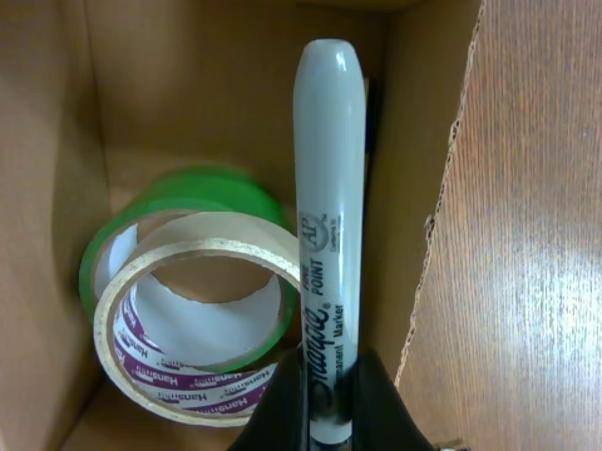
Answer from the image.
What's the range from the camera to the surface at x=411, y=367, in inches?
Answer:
~10.4 inches
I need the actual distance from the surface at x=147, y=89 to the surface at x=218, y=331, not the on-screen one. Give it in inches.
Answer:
~4.8 inches
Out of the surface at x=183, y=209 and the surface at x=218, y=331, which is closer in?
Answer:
The surface at x=183, y=209
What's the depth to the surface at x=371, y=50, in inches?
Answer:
~7.3 inches
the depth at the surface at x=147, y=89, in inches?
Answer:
~7.6 inches
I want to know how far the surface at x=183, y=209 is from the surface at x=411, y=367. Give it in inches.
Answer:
~7.3 inches
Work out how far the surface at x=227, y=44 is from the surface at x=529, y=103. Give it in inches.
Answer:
~5.9 inches
